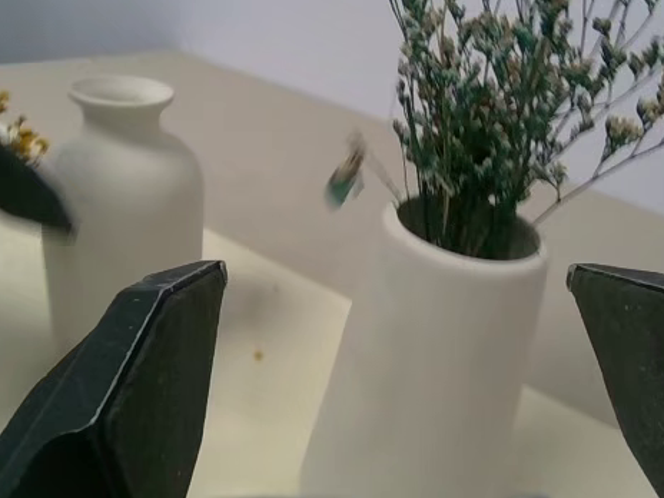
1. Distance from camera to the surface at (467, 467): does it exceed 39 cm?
No
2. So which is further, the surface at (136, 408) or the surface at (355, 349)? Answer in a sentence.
Between the surface at (136, 408) and the surface at (355, 349), the greater distance from the camera belongs to the surface at (355, 349).
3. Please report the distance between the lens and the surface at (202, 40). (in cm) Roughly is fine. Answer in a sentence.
The depth at the surface at (202, 40) is 90 cm.
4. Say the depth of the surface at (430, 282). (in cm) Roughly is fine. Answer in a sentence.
In this image, the depth of the surface at (430, 282) is roughly 17 cm.
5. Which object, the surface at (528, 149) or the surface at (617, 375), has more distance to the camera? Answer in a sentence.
Of the two, the surface at (528, 149) and the surface at (617, 375), the farther is the surface at (528, 149).
